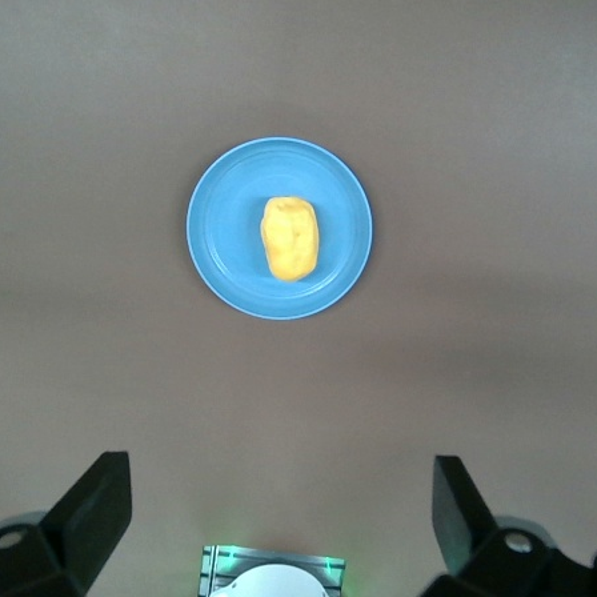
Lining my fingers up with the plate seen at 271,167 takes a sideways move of 39 mm to the left.
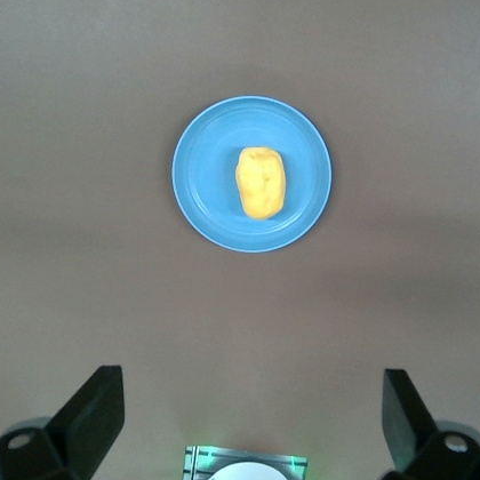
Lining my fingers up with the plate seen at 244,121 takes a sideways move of 39 mm to the left.
